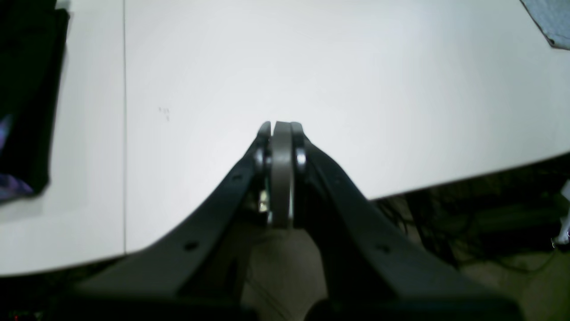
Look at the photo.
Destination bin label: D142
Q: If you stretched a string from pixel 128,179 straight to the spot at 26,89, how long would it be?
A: 125 millimeters
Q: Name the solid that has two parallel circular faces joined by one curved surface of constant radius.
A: A cylinder
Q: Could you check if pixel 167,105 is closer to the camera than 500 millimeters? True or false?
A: True
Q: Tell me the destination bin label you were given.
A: The destination bin label is D142.
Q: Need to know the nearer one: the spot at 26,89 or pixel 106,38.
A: The spot at 26,89
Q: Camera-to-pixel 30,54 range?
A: 227 millimeters
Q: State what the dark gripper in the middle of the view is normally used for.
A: Grasping and holding objects
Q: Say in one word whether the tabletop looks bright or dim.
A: Bright
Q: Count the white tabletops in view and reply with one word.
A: One
